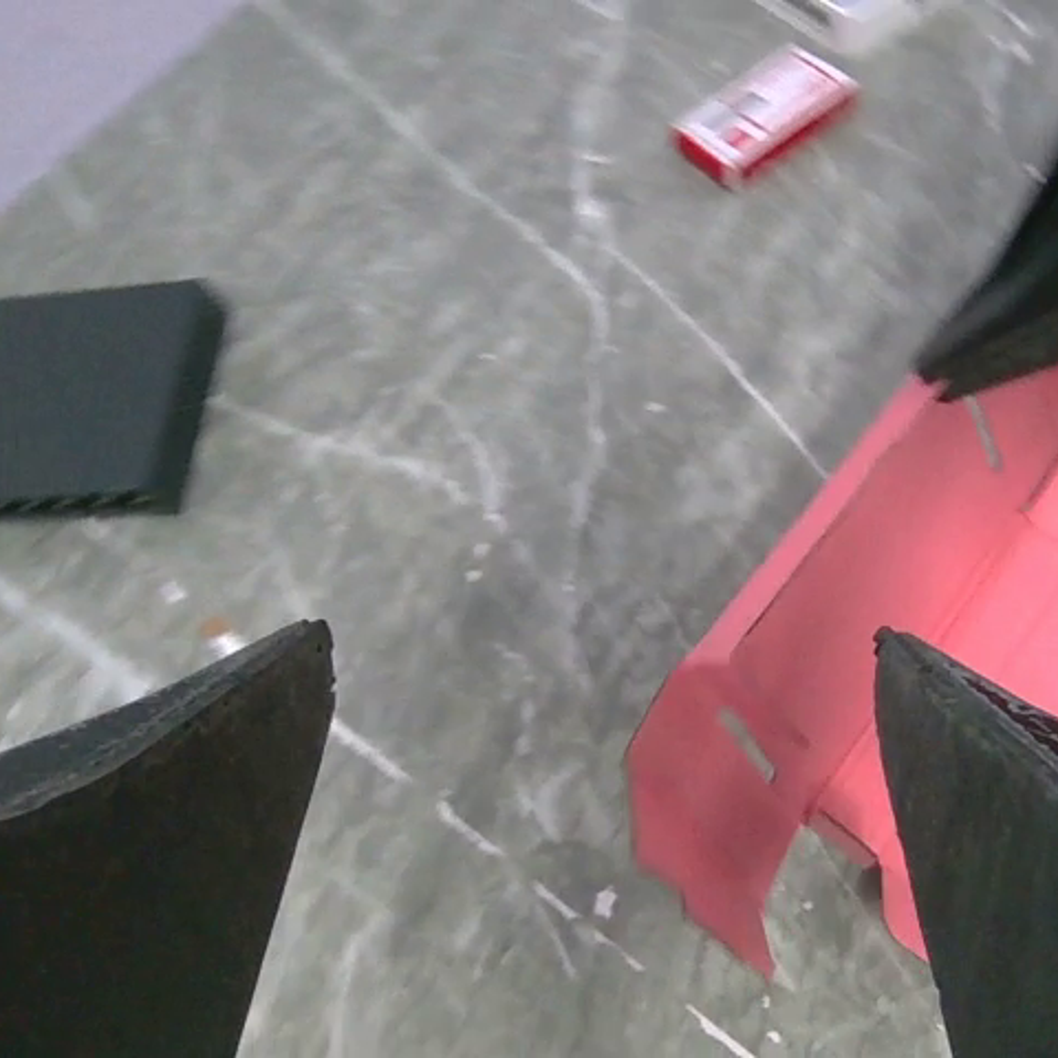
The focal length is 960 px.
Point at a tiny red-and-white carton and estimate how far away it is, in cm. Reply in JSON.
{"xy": [765, 111], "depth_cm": 40.8}
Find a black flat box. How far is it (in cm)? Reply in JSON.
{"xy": [16, 397], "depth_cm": 38.0}
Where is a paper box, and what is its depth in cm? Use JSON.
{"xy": [1030, 596], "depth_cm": 30.1}
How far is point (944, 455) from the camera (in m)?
0.270
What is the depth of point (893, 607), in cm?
27.7
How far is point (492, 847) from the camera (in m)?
0.299
